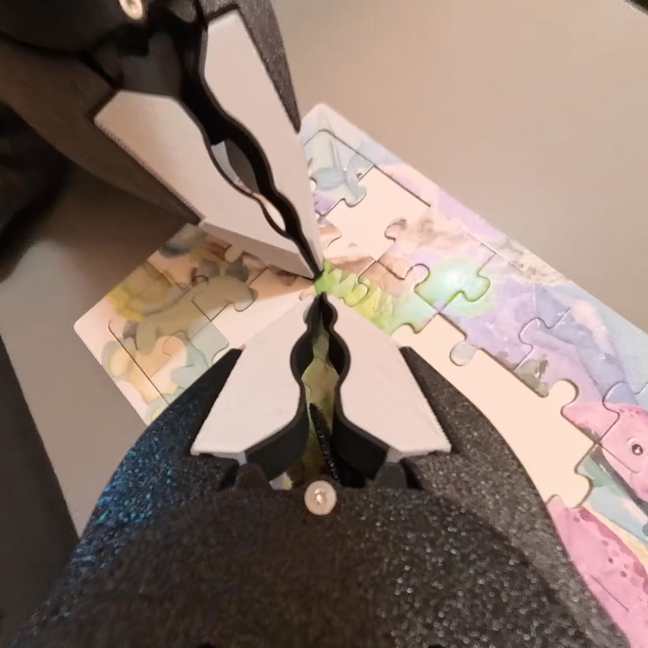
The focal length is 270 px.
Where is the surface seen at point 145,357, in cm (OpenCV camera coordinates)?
(-10.4, 2.0, 15.8)

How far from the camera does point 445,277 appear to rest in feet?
0.50

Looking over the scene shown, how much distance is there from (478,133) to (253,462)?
0.22m

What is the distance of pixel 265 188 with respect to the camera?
12.4 centimetres

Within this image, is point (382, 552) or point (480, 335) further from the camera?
point (480, 335)

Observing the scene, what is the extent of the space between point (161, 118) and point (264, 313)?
0.09 m

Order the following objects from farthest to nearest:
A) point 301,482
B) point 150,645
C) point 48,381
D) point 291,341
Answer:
point 48,381 > point 301,482 > point 291,341 > point 150,645

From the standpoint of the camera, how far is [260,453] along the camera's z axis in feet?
0.21

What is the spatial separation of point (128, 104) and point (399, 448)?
13.0 cm

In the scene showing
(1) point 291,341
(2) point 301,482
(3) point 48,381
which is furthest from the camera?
(3) point 48,381

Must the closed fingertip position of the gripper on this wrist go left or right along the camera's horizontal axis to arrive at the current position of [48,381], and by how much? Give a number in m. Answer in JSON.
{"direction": "left", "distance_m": 0.162}

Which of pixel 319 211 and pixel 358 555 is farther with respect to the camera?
pixel 319 211

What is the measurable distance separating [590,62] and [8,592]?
424 millimetres

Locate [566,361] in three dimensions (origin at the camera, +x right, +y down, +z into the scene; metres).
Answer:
(0.122, 0.019, 0.137)

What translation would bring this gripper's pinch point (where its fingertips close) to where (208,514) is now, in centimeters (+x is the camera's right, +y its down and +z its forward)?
(-2.0, 5.0, -10.3)

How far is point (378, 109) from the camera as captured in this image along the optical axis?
0.18 metres

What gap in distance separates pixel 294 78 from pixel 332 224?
0.12 meters

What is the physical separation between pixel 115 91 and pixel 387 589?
14.2 centimetres

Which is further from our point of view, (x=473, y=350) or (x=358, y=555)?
(x=473, y=350)

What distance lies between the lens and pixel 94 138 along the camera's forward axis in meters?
0.09

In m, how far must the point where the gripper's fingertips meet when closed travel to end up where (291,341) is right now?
0.06

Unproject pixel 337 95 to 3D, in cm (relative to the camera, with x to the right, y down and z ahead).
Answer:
(0.9, -15.7, 18.6)

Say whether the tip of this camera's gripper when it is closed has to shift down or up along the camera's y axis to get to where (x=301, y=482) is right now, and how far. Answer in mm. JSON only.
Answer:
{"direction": "down", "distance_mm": 95}

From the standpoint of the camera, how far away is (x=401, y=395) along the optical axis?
0.254 ft

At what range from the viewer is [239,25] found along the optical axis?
96 mm

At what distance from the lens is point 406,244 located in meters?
0.16

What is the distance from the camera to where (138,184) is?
0.09 meters
